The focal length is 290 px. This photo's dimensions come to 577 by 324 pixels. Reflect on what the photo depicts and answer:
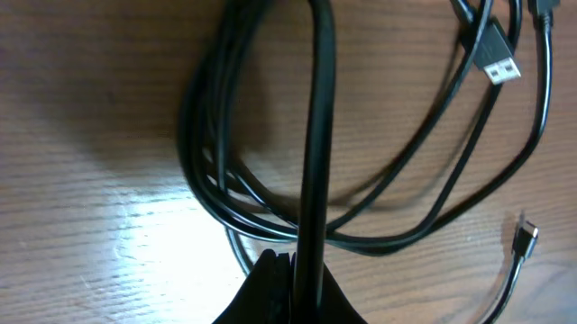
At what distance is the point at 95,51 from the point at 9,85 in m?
0.03

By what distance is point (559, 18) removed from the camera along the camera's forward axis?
0.15m

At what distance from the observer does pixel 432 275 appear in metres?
0.18

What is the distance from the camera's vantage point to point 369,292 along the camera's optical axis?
171 mm

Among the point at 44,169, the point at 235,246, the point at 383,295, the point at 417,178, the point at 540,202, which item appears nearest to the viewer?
the point at 44,169

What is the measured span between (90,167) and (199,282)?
6.8 centimetres

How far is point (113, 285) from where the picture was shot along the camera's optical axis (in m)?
0.12

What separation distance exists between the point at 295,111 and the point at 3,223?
0.11 meters

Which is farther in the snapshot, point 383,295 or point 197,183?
point 383,295

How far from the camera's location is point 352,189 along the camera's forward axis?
0.473ft

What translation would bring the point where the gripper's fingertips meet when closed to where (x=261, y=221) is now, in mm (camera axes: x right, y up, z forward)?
(-12, 8, 32)

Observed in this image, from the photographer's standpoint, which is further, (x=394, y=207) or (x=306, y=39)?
(x=394, y=207)

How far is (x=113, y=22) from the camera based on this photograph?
9.4 centimetres

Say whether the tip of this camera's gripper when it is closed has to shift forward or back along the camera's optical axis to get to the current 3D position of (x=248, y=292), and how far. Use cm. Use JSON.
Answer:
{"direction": "back", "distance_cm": 3.0}

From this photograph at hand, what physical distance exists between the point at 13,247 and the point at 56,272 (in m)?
0.02

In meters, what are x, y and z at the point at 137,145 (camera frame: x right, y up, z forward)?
(-0.056, 0.006, 0.107)

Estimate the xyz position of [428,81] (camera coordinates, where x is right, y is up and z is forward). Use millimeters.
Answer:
(66, 39, 138)

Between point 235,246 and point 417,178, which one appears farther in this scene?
point 417,178

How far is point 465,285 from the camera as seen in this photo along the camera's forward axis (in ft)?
0.66

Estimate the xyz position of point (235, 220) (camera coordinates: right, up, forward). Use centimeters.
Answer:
(-2.3, -2.4, 12.4)

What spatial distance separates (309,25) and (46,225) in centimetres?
12.4

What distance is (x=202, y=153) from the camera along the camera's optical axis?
0.12 metres

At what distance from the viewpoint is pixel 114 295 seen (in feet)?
0.40

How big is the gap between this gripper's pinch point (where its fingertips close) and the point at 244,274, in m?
0.05

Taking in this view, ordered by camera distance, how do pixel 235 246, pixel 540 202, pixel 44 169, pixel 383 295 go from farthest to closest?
pixel 540 202 → pixel 383 295 → pixel 235 246 → pixel 44 169

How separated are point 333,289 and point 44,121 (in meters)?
0.10

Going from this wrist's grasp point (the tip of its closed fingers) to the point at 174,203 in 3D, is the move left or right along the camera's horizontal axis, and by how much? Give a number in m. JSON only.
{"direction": "left", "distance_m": 0.046}
